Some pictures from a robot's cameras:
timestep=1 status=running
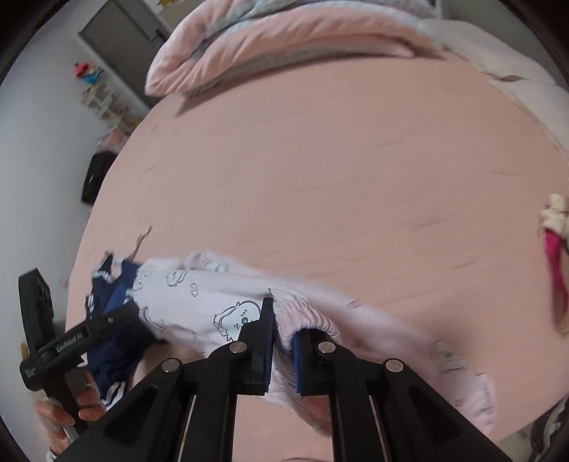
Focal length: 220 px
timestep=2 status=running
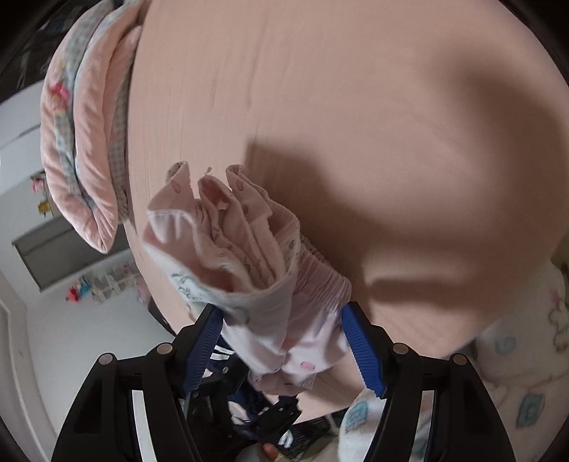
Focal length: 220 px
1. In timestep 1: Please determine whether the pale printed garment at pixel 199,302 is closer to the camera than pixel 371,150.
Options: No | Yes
Yes
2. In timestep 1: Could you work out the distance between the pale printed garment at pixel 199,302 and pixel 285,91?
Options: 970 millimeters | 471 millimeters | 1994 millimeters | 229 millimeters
471 millimeters
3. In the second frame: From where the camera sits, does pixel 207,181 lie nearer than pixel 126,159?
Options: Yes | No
Yes
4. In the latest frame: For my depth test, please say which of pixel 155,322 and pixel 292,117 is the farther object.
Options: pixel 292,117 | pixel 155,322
pixel 155,322
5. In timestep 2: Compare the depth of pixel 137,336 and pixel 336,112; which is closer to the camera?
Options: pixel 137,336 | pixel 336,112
pixel 336,112
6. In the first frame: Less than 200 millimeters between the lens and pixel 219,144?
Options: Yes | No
No
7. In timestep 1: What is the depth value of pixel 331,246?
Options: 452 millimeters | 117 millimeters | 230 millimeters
230 millimeters
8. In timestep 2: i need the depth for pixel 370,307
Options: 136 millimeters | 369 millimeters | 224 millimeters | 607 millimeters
136 millimeters
